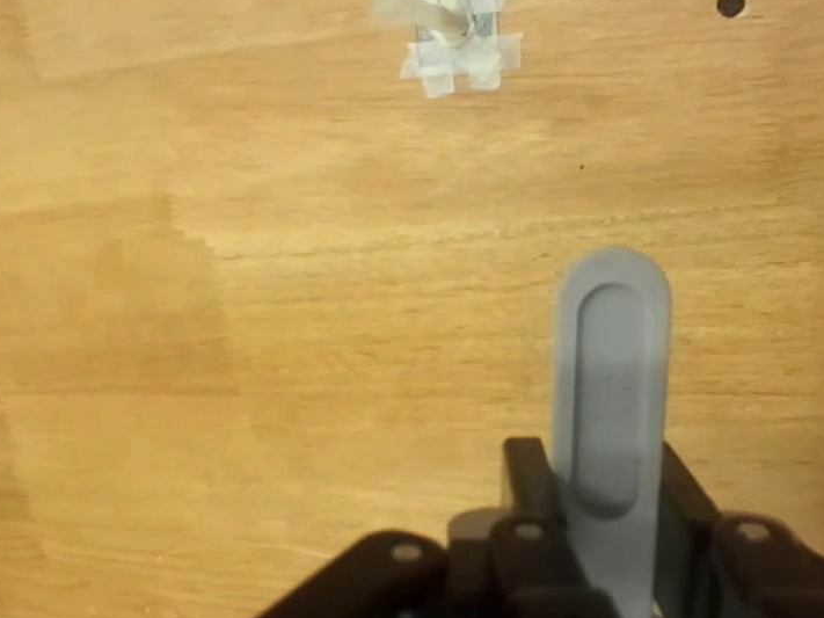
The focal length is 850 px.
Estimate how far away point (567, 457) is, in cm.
14.7
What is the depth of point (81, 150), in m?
0.400
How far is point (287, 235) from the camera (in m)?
0.378
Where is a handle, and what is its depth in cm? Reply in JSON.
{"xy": [613, 380], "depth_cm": 14.5}
